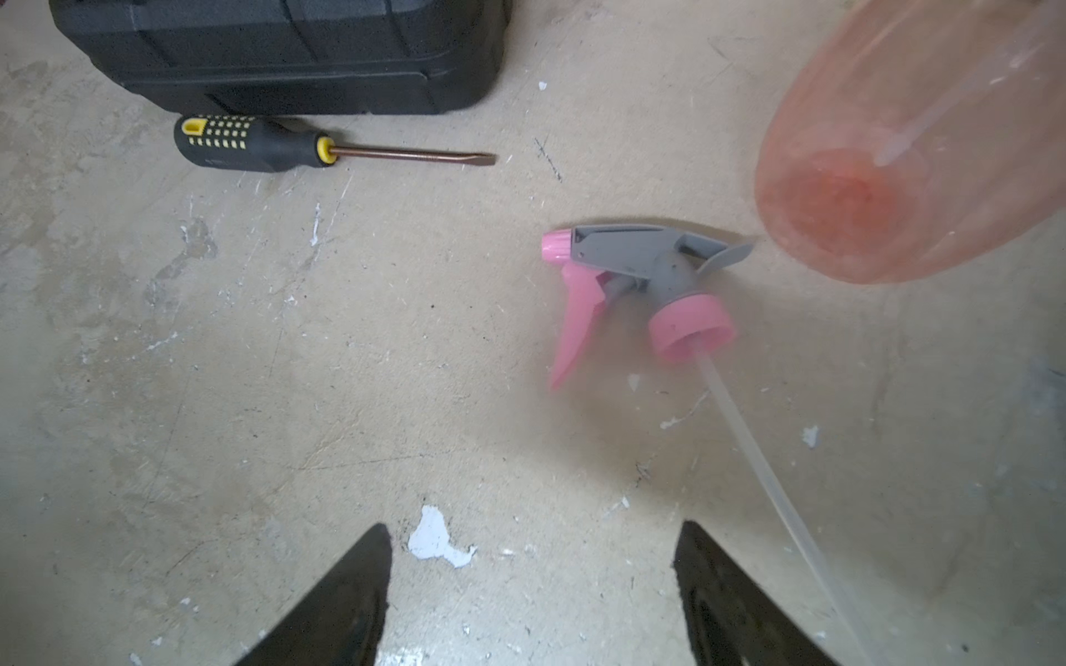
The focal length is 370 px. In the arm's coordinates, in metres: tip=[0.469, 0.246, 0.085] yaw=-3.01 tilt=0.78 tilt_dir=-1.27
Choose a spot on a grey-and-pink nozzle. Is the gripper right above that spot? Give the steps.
Grey-and-pink nozzle: at (612, 260)
Spot straight below the gripper: (558, 509)
Offset right in the image ≈ 0.027 m
Offset up in the image ≈ 0.098 m
Image right, in the arm's axes = (cos(yaw), sin(yaw)) = (cos(-3.01), sin(-3.01)) = (-0.991, -0.131)
Image up, in the arm's axes = (-sin(yaw), cos(yaw)) = (0.131, -0.991)
Move = offset right × image right + offset up × image up = 0.027 × (-0.991, -0.131) + 0.098 × (0.131, -0.991) = (-0.014, -0.101) m
New position = tip + move = (0.469, 0.246) + (-0.014, -0.101) = (0.455, 0.145) m
Distance to move = √((-0.014)² + (-0.101)²) = 0.102 m
Lined up (within 0.02 m)? 0.102 ≥ 0.02, so no
